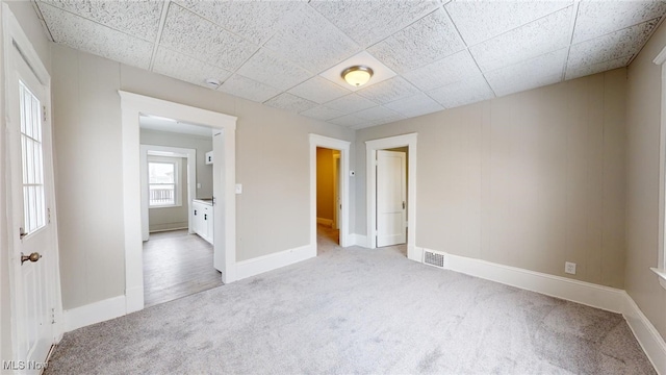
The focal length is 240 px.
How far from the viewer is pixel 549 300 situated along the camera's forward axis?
264 centimetres

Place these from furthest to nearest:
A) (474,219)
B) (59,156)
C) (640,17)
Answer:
(474,219)
(59,156)
(640,17)

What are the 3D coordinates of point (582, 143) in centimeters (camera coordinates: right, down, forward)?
(273, -49, 261)

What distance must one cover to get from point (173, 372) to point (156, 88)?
2.61 meters

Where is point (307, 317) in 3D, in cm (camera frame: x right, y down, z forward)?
(-25, 126, 231)

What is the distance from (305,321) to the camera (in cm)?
224

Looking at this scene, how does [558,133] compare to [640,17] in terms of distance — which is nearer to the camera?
[640,17]

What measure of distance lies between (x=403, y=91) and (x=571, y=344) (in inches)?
114

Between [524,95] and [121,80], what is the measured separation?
4505mm

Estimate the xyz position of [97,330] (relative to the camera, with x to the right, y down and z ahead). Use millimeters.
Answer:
(-2059, 1250, 2076)

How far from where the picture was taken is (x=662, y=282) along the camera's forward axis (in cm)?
160

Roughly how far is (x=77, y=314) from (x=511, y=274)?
15.3 feet

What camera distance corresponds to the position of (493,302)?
260cm

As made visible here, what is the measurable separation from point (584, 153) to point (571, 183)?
34cm

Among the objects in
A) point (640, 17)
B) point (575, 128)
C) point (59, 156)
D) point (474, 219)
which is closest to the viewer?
point (640, 17)

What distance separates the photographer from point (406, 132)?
417 centimetres

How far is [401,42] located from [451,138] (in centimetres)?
212

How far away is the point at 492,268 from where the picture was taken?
322 cm

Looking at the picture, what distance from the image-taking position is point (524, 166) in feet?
9.75

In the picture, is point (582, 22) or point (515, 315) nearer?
point (582, 22)

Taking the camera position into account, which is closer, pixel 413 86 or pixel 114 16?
pixel 114 16

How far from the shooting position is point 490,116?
3.24 metres

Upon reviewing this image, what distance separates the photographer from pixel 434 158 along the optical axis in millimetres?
3826
